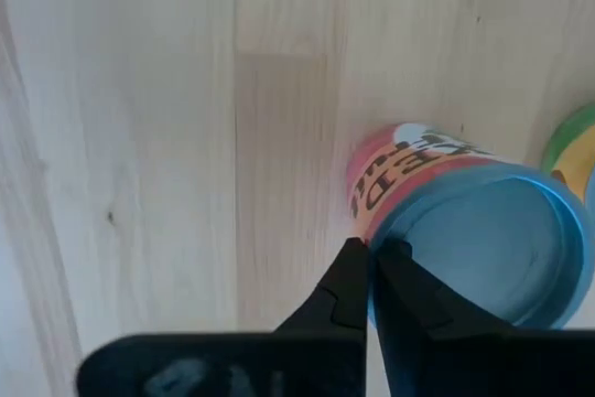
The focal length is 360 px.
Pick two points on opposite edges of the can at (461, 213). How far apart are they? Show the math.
Actual size ≈ 9.6 cm
Opposite edges: (354, 156), (590, 282)
Size in the image = √((590 − 354)² + (282 − 156)²) = 268 px
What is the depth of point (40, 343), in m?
0.211
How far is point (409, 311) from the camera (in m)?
0.064
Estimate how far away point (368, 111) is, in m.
0.161
